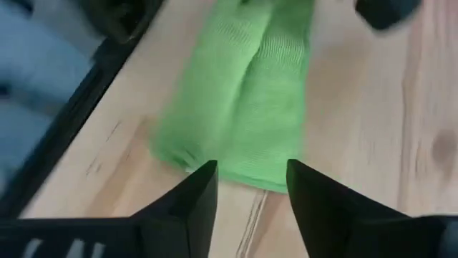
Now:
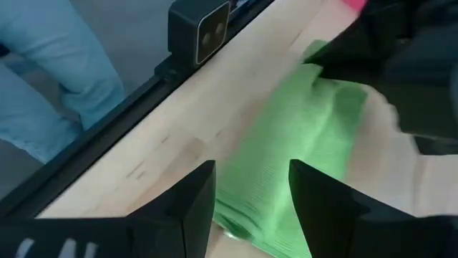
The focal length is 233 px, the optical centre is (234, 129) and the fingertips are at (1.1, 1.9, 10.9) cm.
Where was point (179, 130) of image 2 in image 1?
[128, 113]
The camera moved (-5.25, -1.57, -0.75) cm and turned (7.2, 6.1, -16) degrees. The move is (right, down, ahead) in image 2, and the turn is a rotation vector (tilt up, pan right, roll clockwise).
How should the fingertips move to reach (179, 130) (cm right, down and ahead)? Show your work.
In image 1: (128, 113)
Lens distortion: small
Corrected for the turn = (128, 113) rotated by (-7.2, -6.1, 16) degrees = (103, 108)
Disparity in x = 103 - 179 = -76 px
Pixels from centre = 103 - 234 = -131 px
Depth = (focal length * move right - pixels from centre * move ahead) / disparity = (233 * (-5.25) - (-131) * (-0.75)) / (-76) = (-1223.25 - 98.25) / (-76) = -1321.5 / (-76) = 17.4 cm
Right of the camera = (x - centre x) * depth / focal length = (179 - 234) * 17.4 / 233 = -4.1 cm
Down from the camera = (y - centre y) * depth / focal length = (130 - 129) * 17.4 / 233 = 0.1 cm
Offset = (right, down, depth) - fingertips = (-4.1, 0.1, 17.4) - (1.1, 1.9, 10.9) = (-5.2, -1.8, 6.5) cm
Between the fingers? no
